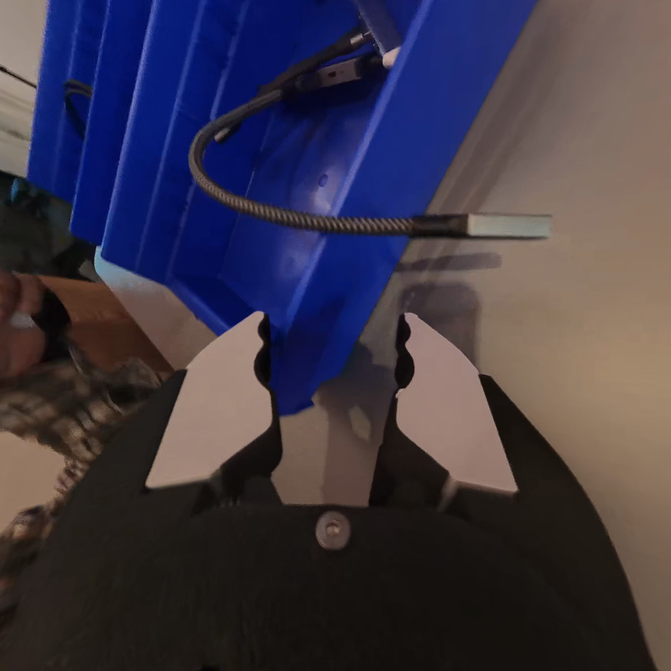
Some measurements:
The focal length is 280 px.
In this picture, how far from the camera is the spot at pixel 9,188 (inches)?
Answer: 73.0 in
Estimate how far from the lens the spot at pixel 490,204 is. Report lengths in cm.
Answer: 16.9 cm
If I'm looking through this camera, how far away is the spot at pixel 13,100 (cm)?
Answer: 291.9 cm
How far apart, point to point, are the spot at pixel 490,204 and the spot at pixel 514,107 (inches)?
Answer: 2.1 in
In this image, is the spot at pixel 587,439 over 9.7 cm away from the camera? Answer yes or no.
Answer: yes
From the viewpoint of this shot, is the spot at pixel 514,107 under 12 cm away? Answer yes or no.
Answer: no
